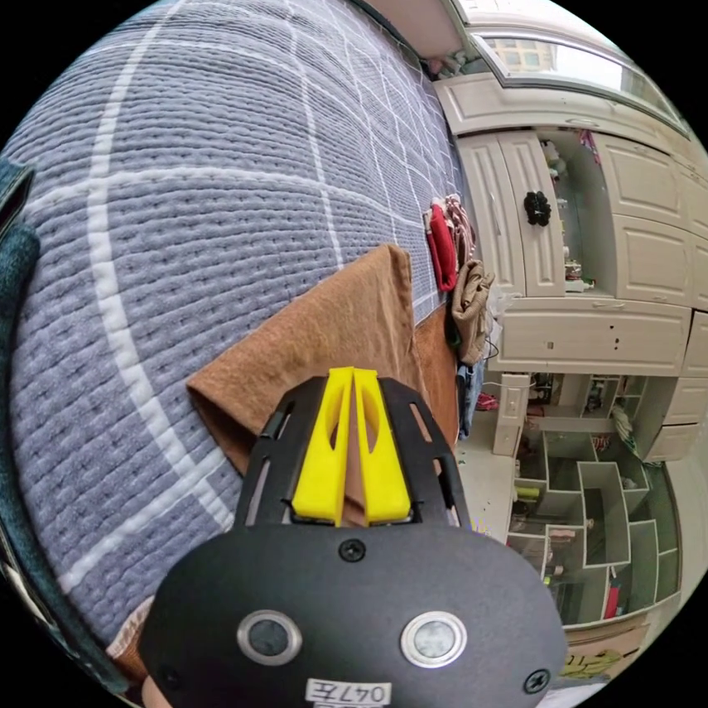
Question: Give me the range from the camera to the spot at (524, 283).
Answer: Roughly 1857 millimeters.

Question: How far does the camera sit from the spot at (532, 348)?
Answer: Maybe 2025 millimeters.

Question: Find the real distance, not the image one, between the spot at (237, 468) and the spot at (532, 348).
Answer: Looks like 2705 millimeters.

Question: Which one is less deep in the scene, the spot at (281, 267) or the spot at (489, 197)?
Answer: The spot at (281, 267).

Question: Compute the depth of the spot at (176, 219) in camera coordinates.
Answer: 159 millimeters, roughly.

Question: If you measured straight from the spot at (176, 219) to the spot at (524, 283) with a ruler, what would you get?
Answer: Close to 2545 millimeters.

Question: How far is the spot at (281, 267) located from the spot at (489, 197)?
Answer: Just about 2390 millimeters.

